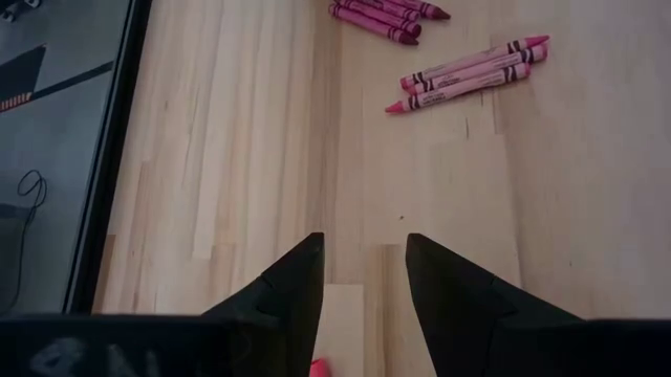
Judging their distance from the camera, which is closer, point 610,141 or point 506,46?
point 610,141

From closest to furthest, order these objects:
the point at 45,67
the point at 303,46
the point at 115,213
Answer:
the point at 303,46 < the point at 115,213 < the point at 45,67

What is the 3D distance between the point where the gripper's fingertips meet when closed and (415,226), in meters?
0.114

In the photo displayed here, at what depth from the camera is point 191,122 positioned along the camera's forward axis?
1.122 feet

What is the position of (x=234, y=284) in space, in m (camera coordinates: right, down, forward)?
(-0.082, 0.073, 0.268)

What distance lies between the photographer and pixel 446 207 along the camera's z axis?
21.1 cm

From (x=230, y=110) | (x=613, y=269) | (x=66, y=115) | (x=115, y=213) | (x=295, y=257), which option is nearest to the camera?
(x=295, y=257)

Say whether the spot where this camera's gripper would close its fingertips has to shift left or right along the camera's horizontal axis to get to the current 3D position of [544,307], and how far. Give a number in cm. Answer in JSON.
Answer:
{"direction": "right", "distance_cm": 2.8}

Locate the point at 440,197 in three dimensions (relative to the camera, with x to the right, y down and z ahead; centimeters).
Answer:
(6.5, 0.4, 21.5)

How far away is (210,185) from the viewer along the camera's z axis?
12.09 inches

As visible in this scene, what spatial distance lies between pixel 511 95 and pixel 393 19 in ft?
0.351

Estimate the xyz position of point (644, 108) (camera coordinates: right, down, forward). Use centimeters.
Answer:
(16.3, -4.4, 17.9)

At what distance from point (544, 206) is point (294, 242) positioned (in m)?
0.164

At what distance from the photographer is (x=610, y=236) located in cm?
17.2

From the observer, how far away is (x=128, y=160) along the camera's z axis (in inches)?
14.67

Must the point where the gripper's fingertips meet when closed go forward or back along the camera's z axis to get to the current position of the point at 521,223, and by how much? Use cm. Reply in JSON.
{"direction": "forward", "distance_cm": 8.1}

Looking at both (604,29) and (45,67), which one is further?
(45,67)

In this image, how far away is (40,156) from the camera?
2.251 meters

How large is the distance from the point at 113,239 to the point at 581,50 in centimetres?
42.7

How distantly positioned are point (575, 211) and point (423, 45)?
0.150m

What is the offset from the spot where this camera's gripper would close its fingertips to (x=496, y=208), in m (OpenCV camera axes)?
(0.083, -0.009, 0.089)

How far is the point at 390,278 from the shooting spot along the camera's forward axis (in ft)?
0.708

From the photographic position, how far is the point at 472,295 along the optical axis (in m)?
0.066

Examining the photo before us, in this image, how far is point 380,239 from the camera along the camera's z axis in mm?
225

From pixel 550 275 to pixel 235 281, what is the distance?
0.708 ft

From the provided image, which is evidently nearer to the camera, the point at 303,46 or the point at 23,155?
the point at 303,46

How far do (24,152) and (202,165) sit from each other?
115.40 inches
